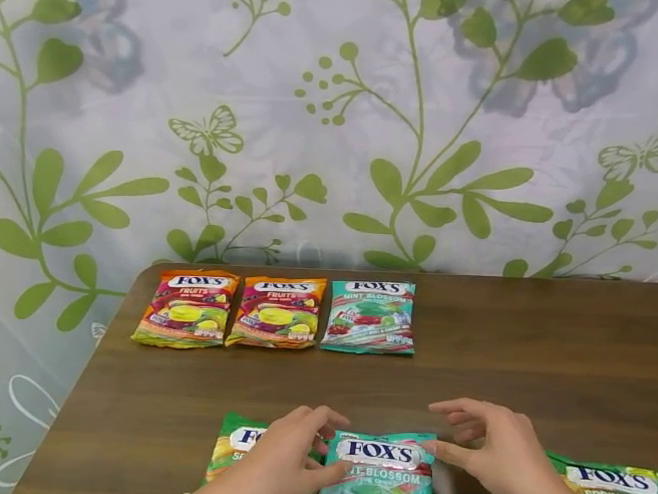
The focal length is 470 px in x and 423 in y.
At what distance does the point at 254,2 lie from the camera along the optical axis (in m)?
0.573

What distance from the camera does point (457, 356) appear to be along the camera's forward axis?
2.174 ft

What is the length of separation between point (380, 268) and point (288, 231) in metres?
0.182

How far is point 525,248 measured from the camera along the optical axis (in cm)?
74.4

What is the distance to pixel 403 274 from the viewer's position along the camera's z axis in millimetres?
848

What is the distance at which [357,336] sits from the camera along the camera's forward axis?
671mm

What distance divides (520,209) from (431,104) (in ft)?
0.702

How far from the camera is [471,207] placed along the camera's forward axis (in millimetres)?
714

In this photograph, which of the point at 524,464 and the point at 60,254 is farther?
the point at 60,254

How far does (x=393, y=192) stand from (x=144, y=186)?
0.402 m

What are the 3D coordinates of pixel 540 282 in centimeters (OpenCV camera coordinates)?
(36.4, 6.8, 79.7)

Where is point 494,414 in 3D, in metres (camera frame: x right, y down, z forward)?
(0.164, 0.184, 0.450)

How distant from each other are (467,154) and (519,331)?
302mm

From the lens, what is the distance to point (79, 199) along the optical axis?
0.731 meters

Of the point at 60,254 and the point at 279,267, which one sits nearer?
the point at 60,254

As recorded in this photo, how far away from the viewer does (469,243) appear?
75.7 cm

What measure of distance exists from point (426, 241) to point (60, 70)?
0.570 m

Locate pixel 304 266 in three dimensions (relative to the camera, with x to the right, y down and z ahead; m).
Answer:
(-0.047, 0.043, 0.907)

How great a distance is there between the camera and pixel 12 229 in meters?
0.643

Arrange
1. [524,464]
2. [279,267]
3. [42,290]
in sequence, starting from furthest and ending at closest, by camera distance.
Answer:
[279,267] > [42,290] > [524,464]

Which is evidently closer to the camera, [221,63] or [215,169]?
[221,63]

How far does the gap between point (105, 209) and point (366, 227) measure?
419 mm

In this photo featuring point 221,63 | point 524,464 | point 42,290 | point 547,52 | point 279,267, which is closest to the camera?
point 524,464
